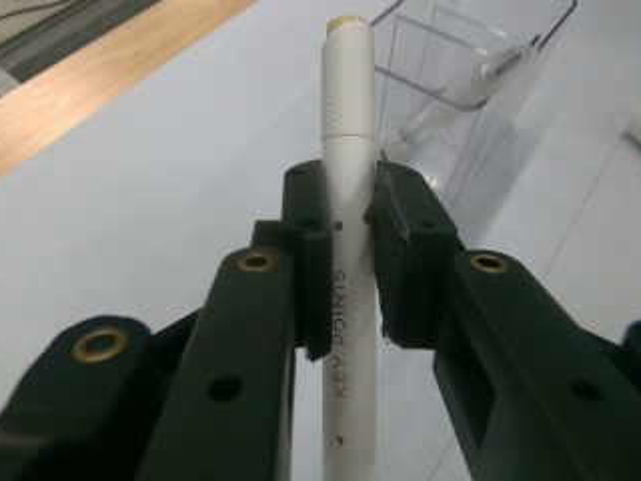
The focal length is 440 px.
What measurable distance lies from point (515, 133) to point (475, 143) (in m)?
0.11

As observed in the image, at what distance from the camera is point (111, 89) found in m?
0.34

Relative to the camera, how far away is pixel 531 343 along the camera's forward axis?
0.06 meters

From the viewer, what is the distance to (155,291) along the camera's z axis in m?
0.23

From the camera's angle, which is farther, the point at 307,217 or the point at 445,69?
the point at 445,69

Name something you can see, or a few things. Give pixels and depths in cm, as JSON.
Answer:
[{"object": "white pen", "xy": [349, 201], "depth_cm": 10.8}]

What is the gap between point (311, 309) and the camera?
0.09 m

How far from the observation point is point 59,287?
0.23m

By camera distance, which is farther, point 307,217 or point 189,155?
point 189,155

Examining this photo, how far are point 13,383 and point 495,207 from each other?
270 millimetres

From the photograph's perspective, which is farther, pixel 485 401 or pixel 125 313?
pixel 125 313

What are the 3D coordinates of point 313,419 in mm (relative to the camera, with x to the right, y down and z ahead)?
(-3, 82, 197)

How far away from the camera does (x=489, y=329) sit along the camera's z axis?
66 millimetres

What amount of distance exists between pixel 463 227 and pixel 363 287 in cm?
16.1

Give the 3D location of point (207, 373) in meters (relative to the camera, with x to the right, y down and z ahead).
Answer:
(-0.015, 0.017, 0.057)

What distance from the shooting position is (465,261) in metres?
0.08

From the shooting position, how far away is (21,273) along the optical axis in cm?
23.5
